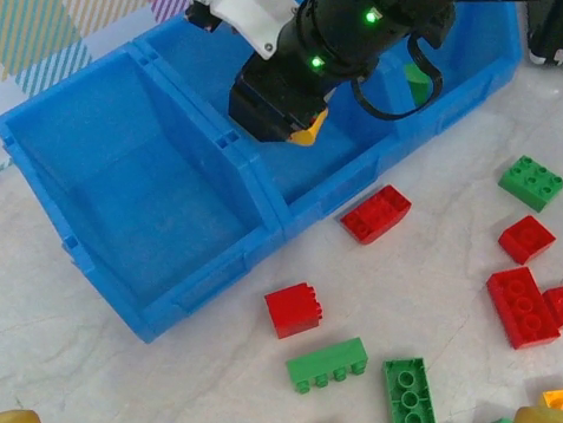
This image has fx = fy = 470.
The green lego seen at 527,180 measures 4.7 centimeters across.
The nearer to the camera, of the long green brick seen at 411,408 and the blue bin seen at 164,201, is the long green brick.
The green lego seen at 527,180 sits 43.4 centimeters from the camera.
